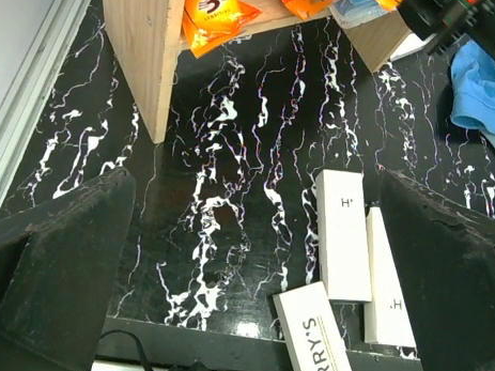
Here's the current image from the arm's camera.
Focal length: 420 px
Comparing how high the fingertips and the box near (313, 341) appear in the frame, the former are higher.
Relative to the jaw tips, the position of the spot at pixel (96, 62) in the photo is higher.
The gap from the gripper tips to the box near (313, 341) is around 0.388 meters.
